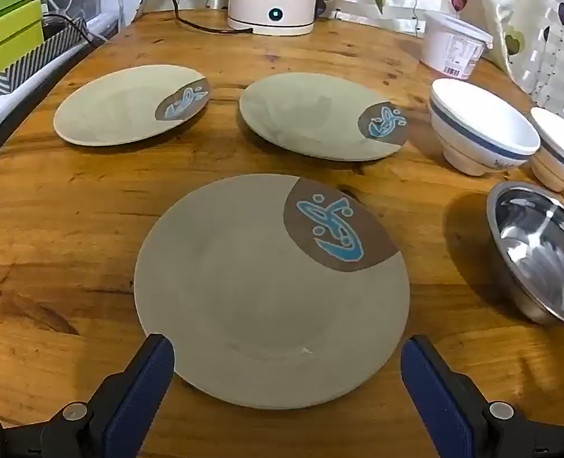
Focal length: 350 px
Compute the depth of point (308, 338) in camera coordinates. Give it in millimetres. 167 millimetres
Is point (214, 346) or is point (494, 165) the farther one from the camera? point (494, 165)
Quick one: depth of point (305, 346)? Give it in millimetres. 164 millimetres
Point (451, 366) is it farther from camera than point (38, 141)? no
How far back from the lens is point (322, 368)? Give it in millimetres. 153 millimetres
